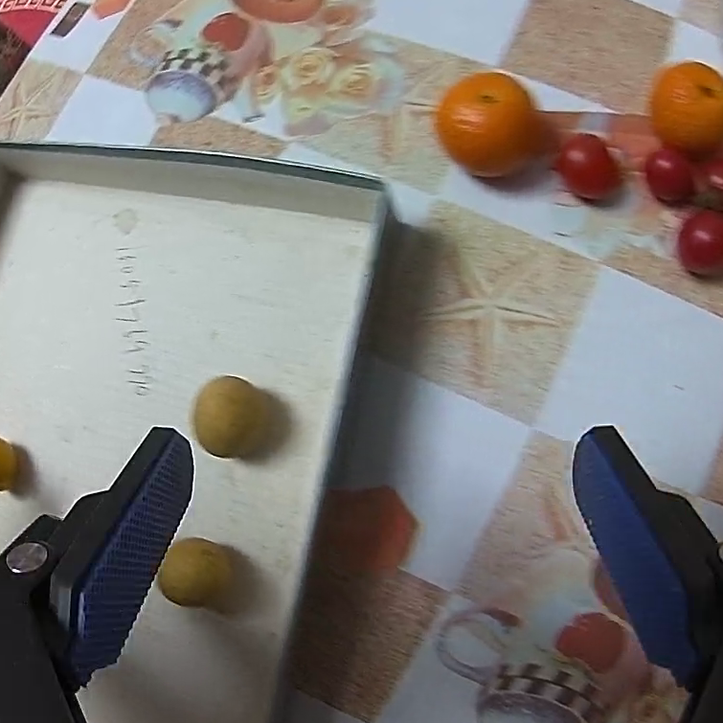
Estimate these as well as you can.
how wide is the rough tan round fruit at x=228, y=408, more than 1 cm? True or false?
true
